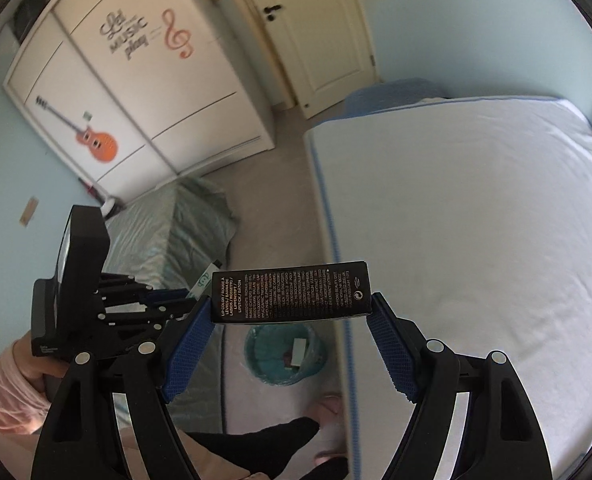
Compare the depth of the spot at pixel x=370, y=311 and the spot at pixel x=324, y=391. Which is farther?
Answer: The spot at pixel x=324, y=391.
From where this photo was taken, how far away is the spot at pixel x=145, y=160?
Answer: About 1.572 m.
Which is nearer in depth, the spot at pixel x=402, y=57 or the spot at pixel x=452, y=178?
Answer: The spot at pixel x=452, y=178.
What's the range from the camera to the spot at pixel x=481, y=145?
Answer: About 0.253 m.
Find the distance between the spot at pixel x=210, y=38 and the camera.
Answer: About 0.958 m.
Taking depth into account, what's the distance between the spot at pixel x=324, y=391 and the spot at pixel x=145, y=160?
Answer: About 1.916 m.
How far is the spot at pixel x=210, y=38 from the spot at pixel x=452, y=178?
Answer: About 1.443 m.
